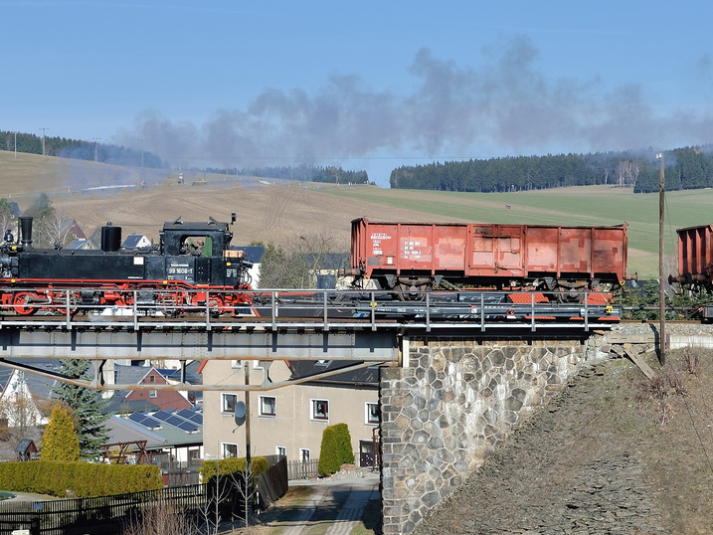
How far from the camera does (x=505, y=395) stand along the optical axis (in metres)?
41.7

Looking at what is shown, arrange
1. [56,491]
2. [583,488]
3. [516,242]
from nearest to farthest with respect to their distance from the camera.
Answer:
[583,488], [516,242], [56,491]

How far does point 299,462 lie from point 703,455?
139ft

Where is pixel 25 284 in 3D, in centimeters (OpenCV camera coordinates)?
(-1236, 67, 4692)

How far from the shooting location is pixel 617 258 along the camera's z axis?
46.4 m

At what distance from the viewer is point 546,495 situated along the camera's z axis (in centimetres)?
3774

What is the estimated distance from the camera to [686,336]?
4239 centimetres

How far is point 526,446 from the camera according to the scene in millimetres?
40384

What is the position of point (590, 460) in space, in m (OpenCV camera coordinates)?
(7.58, 6.29, 38.29)

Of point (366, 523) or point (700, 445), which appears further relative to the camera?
point (366, 523)

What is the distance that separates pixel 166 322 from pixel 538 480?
43.7 ft

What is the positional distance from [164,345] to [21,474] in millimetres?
34471

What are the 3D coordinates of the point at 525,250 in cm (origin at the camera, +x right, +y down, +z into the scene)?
(663, -68, 4655)

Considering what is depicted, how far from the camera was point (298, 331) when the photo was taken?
1620 inches

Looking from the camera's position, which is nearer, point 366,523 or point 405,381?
point 405,381

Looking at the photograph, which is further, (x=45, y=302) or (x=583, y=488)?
(x=45, y=302)

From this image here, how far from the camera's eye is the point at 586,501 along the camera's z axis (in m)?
36.9

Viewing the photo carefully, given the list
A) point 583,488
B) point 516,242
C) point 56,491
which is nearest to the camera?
point 583,488

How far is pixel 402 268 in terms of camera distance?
46.7 meters

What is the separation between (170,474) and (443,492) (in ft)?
97.0

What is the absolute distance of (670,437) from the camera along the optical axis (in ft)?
126

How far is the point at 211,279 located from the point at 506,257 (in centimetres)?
1174

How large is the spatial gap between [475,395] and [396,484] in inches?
162
